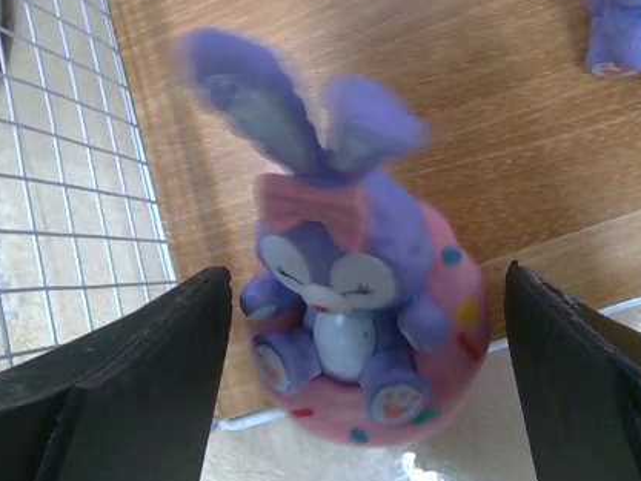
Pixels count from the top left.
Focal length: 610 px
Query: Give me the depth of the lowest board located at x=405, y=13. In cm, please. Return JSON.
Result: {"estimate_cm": 16.3}
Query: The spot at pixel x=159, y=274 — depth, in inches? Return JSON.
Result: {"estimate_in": 7.9}
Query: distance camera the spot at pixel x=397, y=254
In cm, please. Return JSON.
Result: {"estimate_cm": 11.1}
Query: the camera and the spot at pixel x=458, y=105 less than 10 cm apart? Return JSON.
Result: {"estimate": false}
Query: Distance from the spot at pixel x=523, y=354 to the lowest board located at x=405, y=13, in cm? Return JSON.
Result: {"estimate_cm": 9.7}
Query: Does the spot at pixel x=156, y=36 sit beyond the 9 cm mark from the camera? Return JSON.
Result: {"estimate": true}
